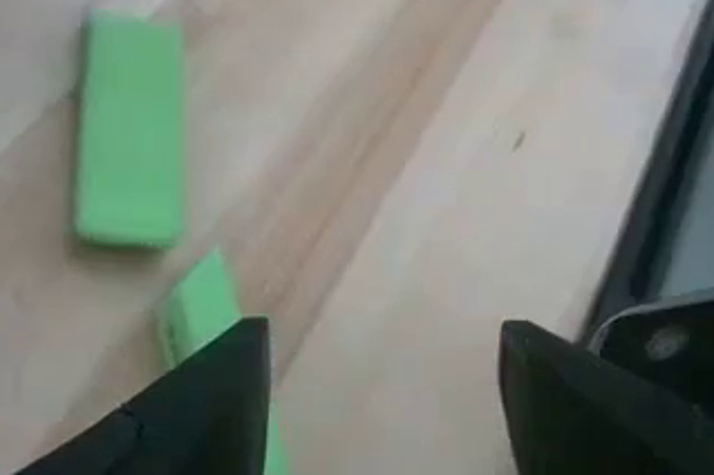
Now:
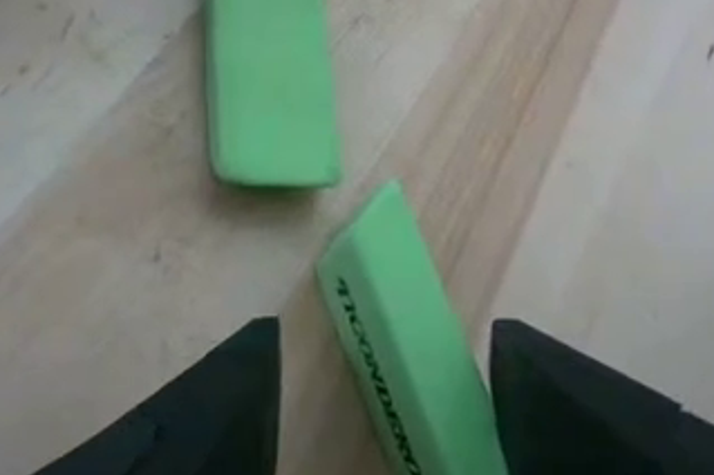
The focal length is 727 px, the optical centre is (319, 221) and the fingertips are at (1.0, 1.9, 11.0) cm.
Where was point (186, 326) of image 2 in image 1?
[38, 356]
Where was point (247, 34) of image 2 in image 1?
[111, 114]
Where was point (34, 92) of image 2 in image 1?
out of view
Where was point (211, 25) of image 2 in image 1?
[82, 104]
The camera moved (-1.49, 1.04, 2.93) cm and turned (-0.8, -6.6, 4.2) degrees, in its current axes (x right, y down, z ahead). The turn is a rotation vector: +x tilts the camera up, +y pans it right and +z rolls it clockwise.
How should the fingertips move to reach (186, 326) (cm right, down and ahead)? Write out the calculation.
In image 1: (38, 356)
Lens distortion: small
Without the rotation = (38, 356) rotated by (0.8, 6.6, -4.2) degrees = (141, 357)
Shift in x = 141 − 186 = -45 px
Pixels from centre = 141 − 319 = -178 px
Depth = (focal length × move right − pixels from centre × move ahead) ÷ shift = (727 × (-1.49) − (-178) × 2.93) ÷ (-45) = (-1083.23 − (-521.54)) ÷ (-45) = -561.69 ÷ (-45) = 12.5 cm
Right of the camera = (x − centre x) × depth ÷ focal length = (186 − 319) × 12.5 ÷ 727 = -2.3 cm
Down from the camera = (y − centre y) × depth ÷ focal length = (326 − 221) × 12.5 ÷ 727 = 1.8 cm
From the fingertips = (right, down, depth) − fingertips = (-2.3, 1.8, 12.5) − (1.0, 1.9, 11.0) = (-3.3, -0.1, 1.5) cm
Is that point where the fingertips would close? maybe
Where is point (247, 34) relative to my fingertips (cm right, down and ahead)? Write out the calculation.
In image 1: (111, 114)
Lens distortion: small
Without the rotation = (111, 114) rotated by (0.8, 6.6, -4.2) degrees = (191, 119)
Shift in y = 119 − 34 = 85 px
Pixels from centre = 119 − 221 = -102 px
Depth = (focal length × move down − pixels from centre × move ahead) ÷ shift = (727 × 1.04 − (-102) × 2.93) ÷ 85 = (756.08 − (-298.86)) ÷ 85 = 1054.94 ÷ 85 = 12.4 cm
Right of the camera = (x − centre x) × depth ÷ focal length = (247 − 319) × 12.4 ÷ 727 = -1.2 cm
Down from the camera = (y − centre y) × depth ÷ focal length = (34 − 221) × 12.4 ÷ 727 = -3.2 cm
From the fingertips = (right, down, depth) − fingertips = (-1.2, -3.2, 12.4) − (1.0, 1.9, 11.0) = (-2.2, -5.1, 1.4) cm
Is that point where the fingertips would close? no
